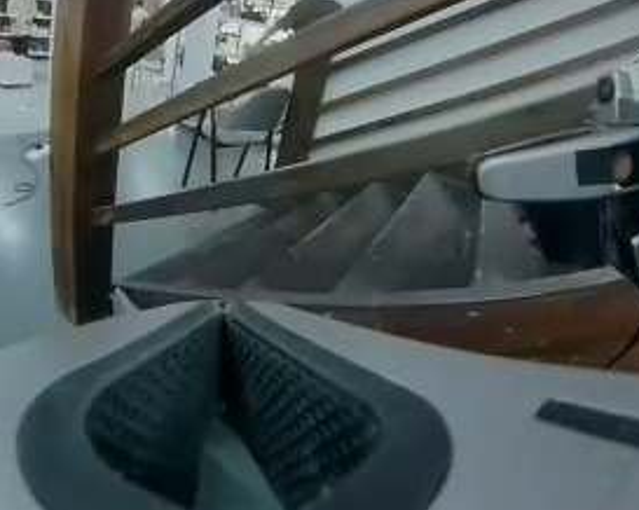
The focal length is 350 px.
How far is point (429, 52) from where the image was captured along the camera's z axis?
1621 millimetres

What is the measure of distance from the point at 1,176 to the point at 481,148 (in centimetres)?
246.8

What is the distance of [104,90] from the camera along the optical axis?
0.73 metres

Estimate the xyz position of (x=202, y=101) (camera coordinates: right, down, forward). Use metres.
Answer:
(-0.207, -0.274, 0.577)

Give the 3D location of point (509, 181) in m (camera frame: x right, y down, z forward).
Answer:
(0.113, -0.037, 0.208)

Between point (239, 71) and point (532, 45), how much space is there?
157.1 cm

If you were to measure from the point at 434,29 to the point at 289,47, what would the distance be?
1.49 metres

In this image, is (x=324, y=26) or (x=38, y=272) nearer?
(x=324, y=26)

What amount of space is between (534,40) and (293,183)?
1.56 metres

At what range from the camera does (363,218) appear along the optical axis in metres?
1.53

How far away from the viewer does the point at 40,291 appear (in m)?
1.20

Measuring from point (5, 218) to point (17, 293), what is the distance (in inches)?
23.11

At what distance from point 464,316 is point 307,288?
49.1 centimetres

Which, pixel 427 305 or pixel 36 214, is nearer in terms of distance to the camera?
pixel 427 305

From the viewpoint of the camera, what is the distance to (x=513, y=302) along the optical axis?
2.009 ft

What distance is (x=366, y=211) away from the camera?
159.0cm

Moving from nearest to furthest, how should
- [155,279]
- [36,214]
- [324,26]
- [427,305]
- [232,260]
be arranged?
[324,26] < [427,305] < [155,279] < [232,260] < [36,214]

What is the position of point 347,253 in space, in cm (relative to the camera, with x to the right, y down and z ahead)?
(9.5, -0.3, 126.4)

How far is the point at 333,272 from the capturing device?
3.824 ft

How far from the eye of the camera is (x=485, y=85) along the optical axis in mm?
1584

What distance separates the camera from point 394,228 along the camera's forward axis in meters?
1.17

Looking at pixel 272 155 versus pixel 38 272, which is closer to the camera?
pixel 38 272

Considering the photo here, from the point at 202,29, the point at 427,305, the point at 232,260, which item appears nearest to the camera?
the point at 427,305
